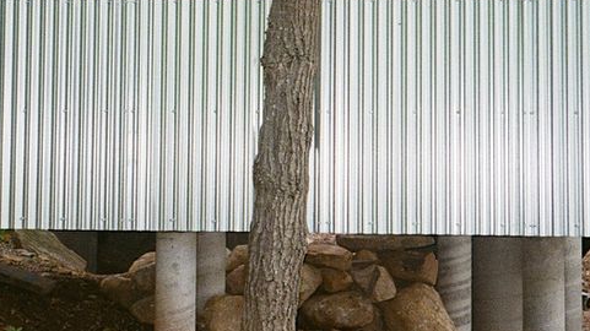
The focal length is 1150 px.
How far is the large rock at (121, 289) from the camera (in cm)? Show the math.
Edge pixels: (103, 276), (129, 307)
True size ~ 25.5 cm
Size in pixels = sqrt((129 - 103)**2 + (307 - 276)**2) = 40 px
Distance from the camera = focal length * true size / size in pixels = 1150 * 25.5 / 40 = 733.1 cm
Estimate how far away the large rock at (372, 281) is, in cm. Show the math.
Edge pixels: (355, 283), (395, 283)
True size ~ 26.4 cm
Size in pixels = 395 - 355 = 40 px
Distance from the camera = focal length * true size / size in pixels = 1150 * 26.4 / 40 = 759.0 cm
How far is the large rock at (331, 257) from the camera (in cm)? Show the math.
Edge pixels: (305, 253), (352, 257)
True size ~ 31.5 cm
Size in pixels = sqrt((352 - 305)**2 + (257 - 253)**2) = 47 px
Distance from the camera = focal length * true size / size in pixels = 1150 * 31.5 / 47 = 770.7 cm
